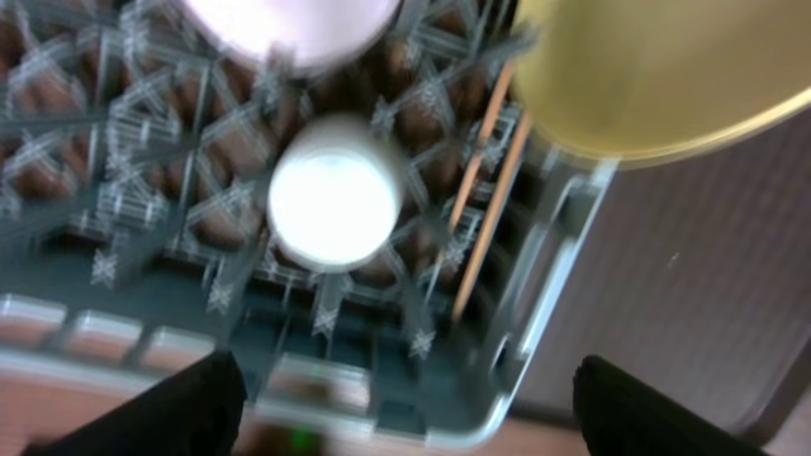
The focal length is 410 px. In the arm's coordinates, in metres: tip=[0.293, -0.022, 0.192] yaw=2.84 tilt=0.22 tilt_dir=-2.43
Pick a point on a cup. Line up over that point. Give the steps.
Cup: pixel (332, 208)
Where the gripper would land: (382, 247)
Error right in the image ≈ -0.021 m
Error up in the image ≈ 0.018 m
Image right, in the arm's axes = (cos(yaw), sin(yaw)) = (cos(2.84), sin(2.84)) = (-0.955, 0.297)
Image up, in the arm's axes = (-sin(yaw), cos(yaw)) = (-0.297, -0.955)
Move = error right × image right + error up × image up = -0.021 × (-0.955, 0.297) + 0.018 × (-0.297, -0.955) = (0.015, -0.023) m
New position = tip + move = (0.293, -0.022) + (0.015, -0.023) = (0.308, -0.045) m
Length of the move = √(0.015² + (-0.023)²) = 0.027 m
Lined up to begin with (within 0.02 m)? 0.027 ≥ 0.02, so no
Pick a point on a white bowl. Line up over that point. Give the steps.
White bowl: pixel (285, 25)
Where the gripper would land: (382, 247)
Error right in the image ≈ -0.041 m
Error up in the image ≈ 0.096 m
Image right, in the arm's axes = (cos(yaw), sin(yaw)) = (cos(2.84), sin(2.84)) = (-0.955, 0.297)
Image up, in the arm's axes = (-sin(yaw), cos(yaw)) = (-0.297, -0.955)
Move = error right × image right + error up × image up = -0.041 × (-0.955, 0.297) + 0.096 × (-0.297, -0.955) = (0.011, -0.104) m
New position = tip + move = (0.293, -0.022) + (0.011, -0.104) = (0.304, -0.126) m
Length of the move = √(0.011² + (-0.104)²) = 0.105 m
Lined up to begin with (within 0.02 m)? 0.105 ≥ 0.02, so no
